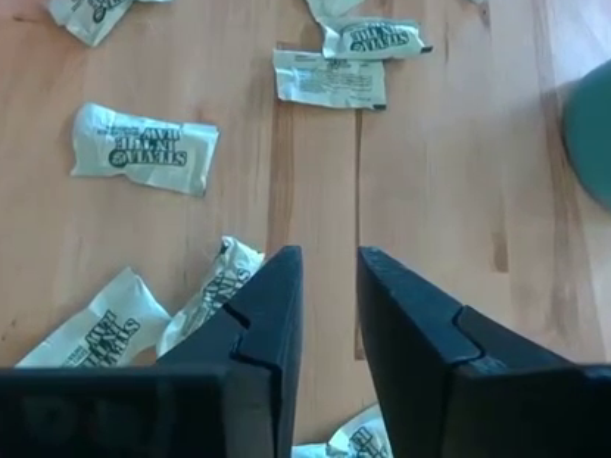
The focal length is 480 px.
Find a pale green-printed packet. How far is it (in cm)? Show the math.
Location: (361, 37)
Opposite edges: (324, 38), (420, 38)
Apparent size = 420 - 324 = 96 px
True size ≈ 5.2 cm
Distance = focal length · true size / apparent size = 480 · 5.2 / 96 = 26.0 cm
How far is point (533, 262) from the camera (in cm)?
25.8
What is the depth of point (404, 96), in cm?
25.8
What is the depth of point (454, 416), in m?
0.062
